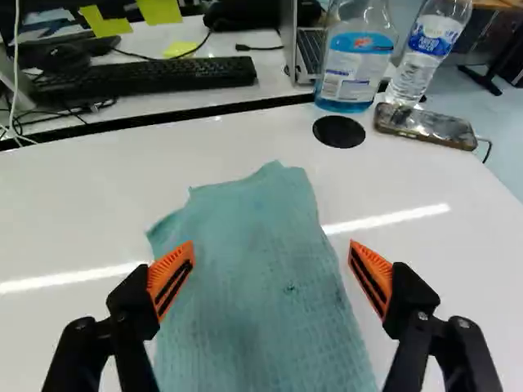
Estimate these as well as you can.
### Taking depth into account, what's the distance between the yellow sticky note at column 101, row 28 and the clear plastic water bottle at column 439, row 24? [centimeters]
60.2

